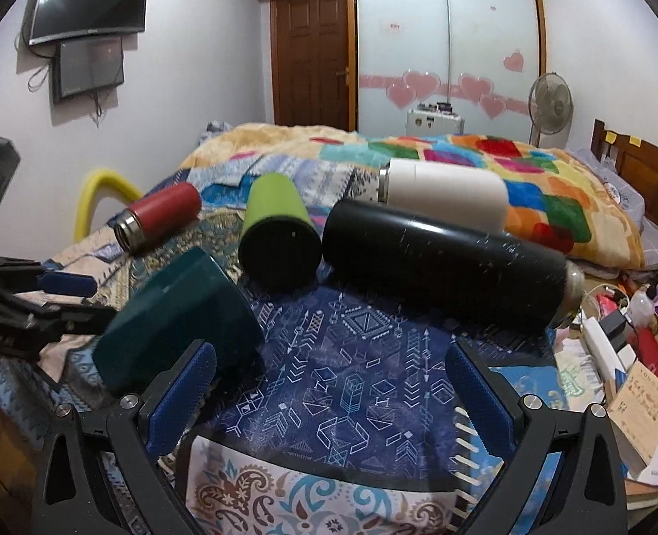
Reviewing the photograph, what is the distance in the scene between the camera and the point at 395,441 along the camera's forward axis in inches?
4.61

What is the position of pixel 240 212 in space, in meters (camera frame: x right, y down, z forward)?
(-0.126, -0.079, 0.373)

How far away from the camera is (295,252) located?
0.679 ft

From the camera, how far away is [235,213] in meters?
0.372

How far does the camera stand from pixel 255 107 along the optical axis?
7.624ft

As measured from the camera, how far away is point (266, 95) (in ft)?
7.982

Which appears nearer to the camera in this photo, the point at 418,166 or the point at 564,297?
the point at 564,297

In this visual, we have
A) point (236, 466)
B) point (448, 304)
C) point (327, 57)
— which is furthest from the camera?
point (327, 57)

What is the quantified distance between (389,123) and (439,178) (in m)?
1.955

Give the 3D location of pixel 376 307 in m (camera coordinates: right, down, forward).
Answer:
(0.036, 0.030, 0.204)

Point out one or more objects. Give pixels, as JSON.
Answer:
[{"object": "yellow chair", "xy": [89, 193]}]

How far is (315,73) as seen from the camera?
2213 mm

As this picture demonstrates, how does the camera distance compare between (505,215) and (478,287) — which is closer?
(478,287)

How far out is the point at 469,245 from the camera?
0.550ft

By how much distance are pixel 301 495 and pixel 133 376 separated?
10.1 centimetres

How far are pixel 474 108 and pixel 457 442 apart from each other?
2226mm

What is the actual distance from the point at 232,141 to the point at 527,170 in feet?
3.145

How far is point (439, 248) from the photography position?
0.174 metres
